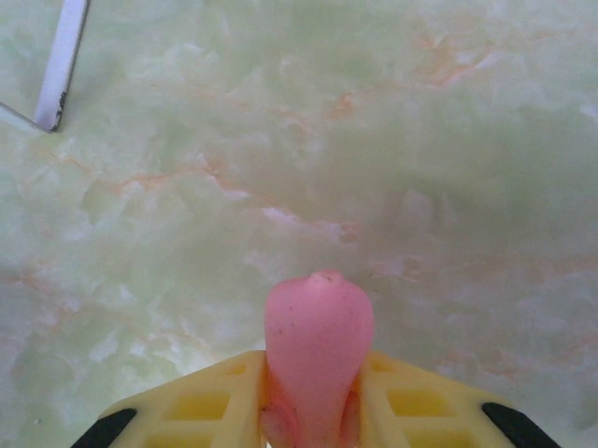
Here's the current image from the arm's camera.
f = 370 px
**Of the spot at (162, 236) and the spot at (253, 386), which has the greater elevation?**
spot at (253, 386)

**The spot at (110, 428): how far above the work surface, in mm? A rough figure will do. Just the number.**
94

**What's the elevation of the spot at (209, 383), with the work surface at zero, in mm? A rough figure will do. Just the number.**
82

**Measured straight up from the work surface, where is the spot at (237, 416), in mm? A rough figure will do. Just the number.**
91

